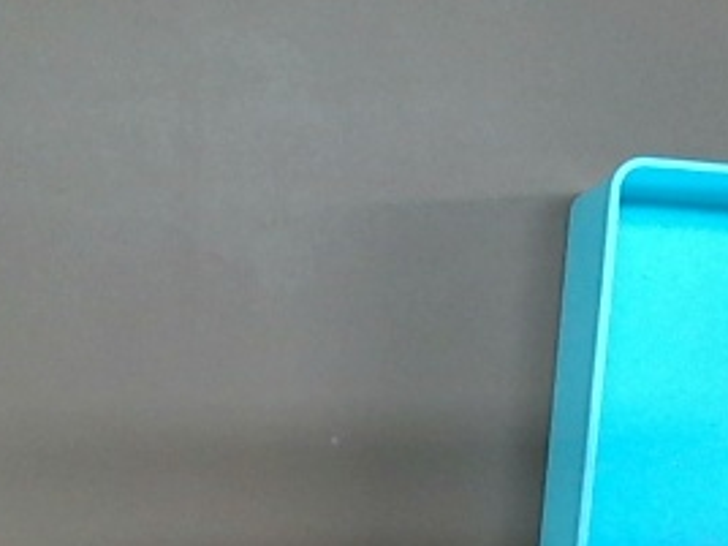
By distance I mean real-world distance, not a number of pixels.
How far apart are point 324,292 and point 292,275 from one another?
20 millimetres

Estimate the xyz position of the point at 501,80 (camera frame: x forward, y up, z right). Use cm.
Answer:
(57.9, 10.2, 7.3)

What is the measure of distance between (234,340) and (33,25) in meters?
0.20

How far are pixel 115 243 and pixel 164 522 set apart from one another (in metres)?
0.16

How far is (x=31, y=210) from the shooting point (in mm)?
561

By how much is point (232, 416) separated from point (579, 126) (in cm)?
24.6

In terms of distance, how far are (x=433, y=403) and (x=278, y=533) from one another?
4.42 inches

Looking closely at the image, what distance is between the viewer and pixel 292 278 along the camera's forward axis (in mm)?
572

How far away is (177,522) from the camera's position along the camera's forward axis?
22.38 inches

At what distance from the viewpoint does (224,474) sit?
57.0 cm

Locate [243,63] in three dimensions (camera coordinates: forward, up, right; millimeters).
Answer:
(568, 110, -65)

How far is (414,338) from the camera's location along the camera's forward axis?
57.7cm

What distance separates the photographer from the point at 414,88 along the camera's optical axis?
0.57m

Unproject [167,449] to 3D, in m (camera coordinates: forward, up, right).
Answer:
(0.568, -0.097, -0.108)

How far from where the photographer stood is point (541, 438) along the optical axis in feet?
1.91

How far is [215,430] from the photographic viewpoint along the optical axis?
56.9cm

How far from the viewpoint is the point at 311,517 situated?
1.883ft

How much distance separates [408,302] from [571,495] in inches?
5.36
